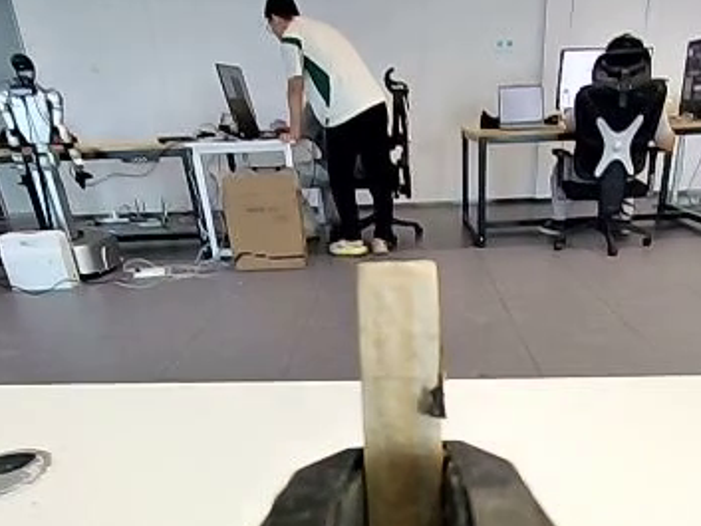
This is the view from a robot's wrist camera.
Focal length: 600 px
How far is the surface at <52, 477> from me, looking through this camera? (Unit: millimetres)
347mm.
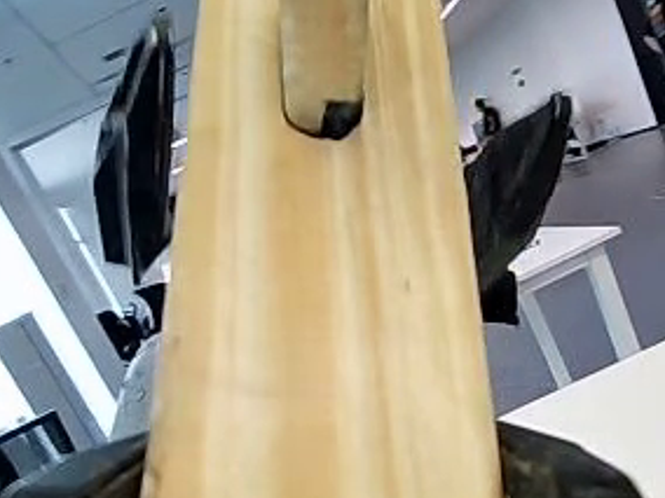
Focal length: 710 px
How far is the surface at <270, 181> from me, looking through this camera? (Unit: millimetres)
92mm.
